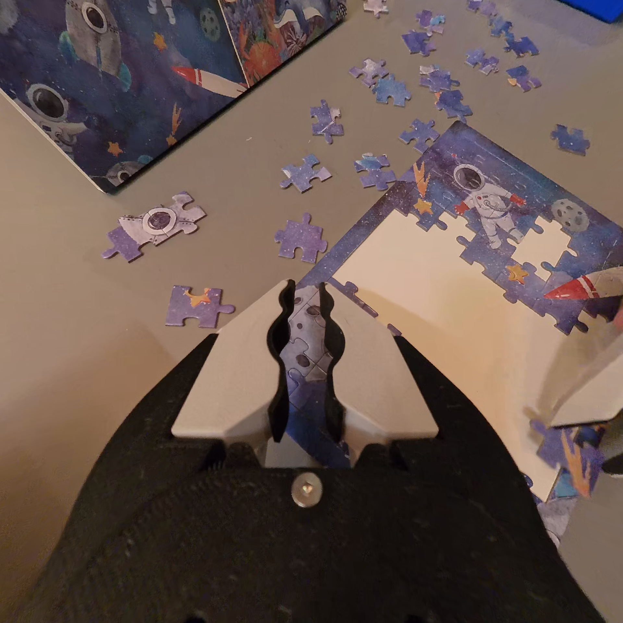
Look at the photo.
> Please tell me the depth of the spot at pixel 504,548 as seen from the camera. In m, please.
0.043 m
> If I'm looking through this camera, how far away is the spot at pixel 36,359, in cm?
15.4 cm
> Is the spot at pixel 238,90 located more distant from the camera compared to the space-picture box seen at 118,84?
yep
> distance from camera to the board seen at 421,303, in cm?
18.7 cm
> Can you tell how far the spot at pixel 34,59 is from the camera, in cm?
13.7 cm
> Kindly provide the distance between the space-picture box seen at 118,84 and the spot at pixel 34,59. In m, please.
0.038 m
